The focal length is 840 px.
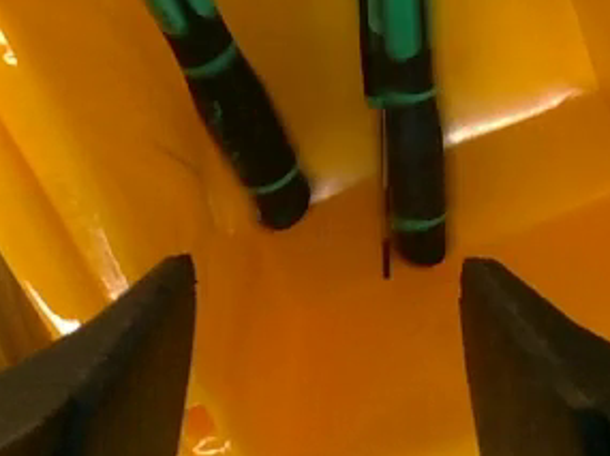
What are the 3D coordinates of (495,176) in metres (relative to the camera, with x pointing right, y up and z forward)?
(0.050, 0.014, 0.221)

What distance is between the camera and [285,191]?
20.9 centimetres

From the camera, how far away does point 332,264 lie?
0.22m

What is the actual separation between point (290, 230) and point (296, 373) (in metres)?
0.04

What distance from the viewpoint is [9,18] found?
133 millimetres

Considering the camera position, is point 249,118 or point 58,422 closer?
point 58,422

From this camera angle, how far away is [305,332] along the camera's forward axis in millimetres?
207

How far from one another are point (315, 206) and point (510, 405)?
5.49 inches

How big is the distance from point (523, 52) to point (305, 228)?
7.2 cm

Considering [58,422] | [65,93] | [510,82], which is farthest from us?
[510,82]

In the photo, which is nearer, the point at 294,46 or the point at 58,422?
the point at 58,422

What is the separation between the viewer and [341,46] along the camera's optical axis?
0.676 feet

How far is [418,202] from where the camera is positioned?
0.21 metres

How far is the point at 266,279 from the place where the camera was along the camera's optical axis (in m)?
0.21

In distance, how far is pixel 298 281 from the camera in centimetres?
21.9

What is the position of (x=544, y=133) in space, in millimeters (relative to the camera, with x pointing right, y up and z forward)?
(62, 24, 215)

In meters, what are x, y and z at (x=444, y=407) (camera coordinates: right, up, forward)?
(0.029, -0.037, 0.175)

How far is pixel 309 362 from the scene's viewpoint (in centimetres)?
19.8

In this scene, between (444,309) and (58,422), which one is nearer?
(58,422)

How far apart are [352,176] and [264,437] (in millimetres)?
77

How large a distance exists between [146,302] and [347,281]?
4.04 inches

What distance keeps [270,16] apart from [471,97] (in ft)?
0.18

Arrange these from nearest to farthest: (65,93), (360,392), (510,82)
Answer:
(65,93), (360,392), (510,82)
